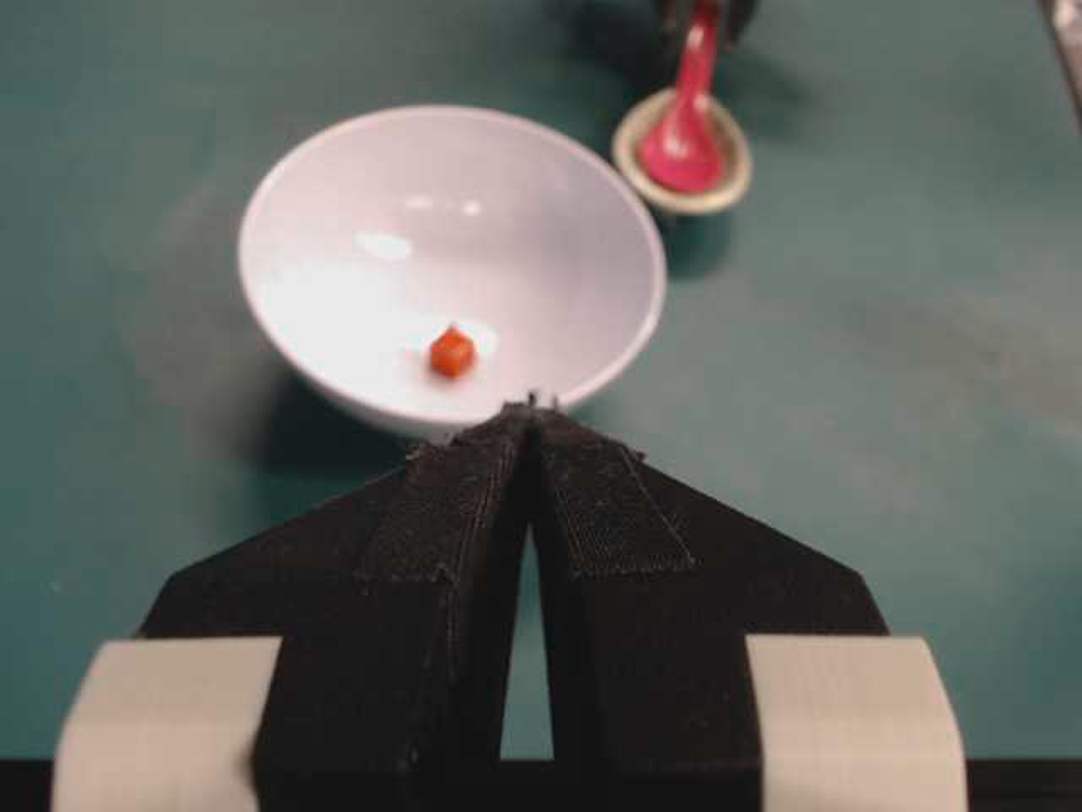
nearer the camera, the spoon at (x=685, y=127) or the bowl at (x=306, y=222) = bowl
the cube at (x=452, y=354) width, estimated (millimetres) = 14
range to the cube at (x=452, y=354) (millimetres) = 297
the spoon at (x=685, y=127) to the bowl at (x=306, y=222) dist (millimetres) = 137
